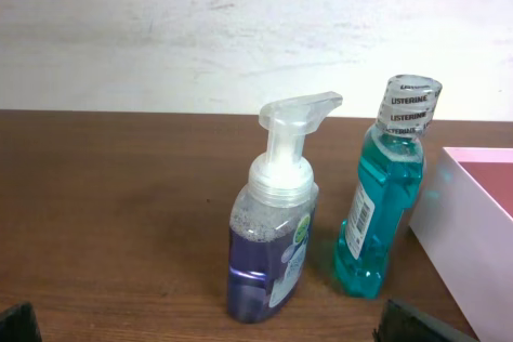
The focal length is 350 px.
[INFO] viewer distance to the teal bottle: 23.3 cm
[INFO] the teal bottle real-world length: 17.3 cm
